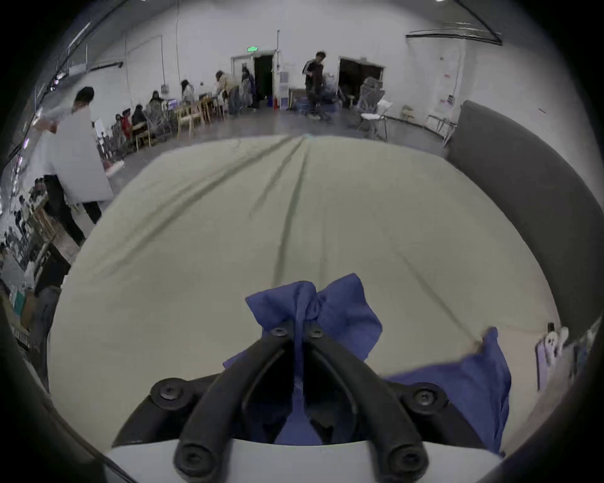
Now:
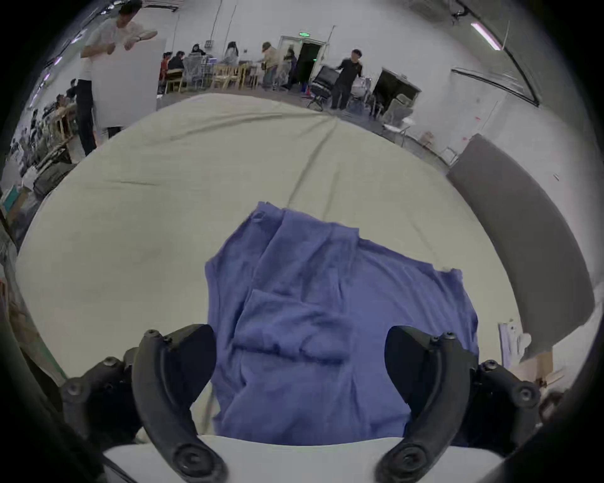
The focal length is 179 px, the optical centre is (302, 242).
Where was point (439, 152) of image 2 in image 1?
[422, 122]
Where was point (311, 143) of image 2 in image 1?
[278, 210]
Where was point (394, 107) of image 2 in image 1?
[365, 94]
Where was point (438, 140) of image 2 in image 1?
[418, 111]
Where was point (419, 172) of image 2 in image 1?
[424, 177]
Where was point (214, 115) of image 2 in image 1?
[158, 199]
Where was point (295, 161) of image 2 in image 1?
[257, 270]
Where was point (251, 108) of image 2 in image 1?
[201, 167]
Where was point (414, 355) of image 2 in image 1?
on the gripper
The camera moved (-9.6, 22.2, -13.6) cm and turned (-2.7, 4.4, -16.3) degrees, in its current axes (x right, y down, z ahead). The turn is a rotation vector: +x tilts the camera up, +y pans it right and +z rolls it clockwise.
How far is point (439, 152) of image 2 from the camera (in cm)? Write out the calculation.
In image 1: (422, 122)
Lens distortion: too large to triangulate
Depth ≈ 547.9 cm
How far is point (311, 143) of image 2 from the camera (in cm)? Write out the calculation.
In image 1: (278, 210)
Lens distortion: too large to triangulate
Depth ≈ 54.9 cm
